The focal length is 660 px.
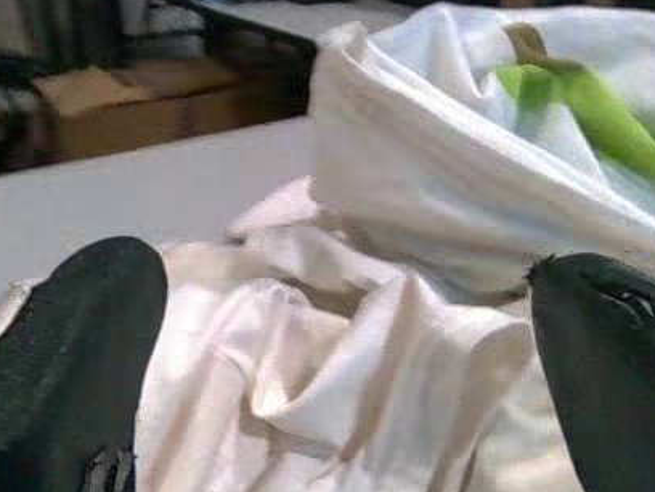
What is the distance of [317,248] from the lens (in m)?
0.29

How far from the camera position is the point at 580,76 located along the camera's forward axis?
0.932 ft

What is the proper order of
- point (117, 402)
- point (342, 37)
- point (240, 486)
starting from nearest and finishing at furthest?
1. point (117, 402)
2. point (240, 486)
3. point (342, 37)

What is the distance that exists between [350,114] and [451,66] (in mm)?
53

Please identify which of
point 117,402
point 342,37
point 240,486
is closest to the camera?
point 117,402

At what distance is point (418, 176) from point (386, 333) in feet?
0.22

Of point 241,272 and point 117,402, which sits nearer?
point 117,402

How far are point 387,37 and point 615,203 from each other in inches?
4.77

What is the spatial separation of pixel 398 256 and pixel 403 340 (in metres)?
0.07

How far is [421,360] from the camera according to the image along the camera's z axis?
200 mm

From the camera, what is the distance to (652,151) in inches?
10.76

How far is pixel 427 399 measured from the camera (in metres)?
0.20

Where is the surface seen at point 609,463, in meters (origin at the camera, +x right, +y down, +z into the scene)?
(0.035, 0.027, 0.083)

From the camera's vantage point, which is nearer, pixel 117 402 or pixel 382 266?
pixel 117 402

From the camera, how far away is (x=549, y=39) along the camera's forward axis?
11.56 inches

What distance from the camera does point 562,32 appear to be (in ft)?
0.97

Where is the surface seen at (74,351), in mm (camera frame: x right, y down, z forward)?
(-26, 11, 67)

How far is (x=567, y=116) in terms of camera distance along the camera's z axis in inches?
10.94

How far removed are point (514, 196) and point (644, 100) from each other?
3.78 inches

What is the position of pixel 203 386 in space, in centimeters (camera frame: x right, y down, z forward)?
(-3.8, 4.3, 20.0)

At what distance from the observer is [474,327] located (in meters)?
0.19

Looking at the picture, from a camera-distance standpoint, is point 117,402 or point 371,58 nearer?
point 117,402

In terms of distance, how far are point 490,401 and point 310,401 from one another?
0.06 metres
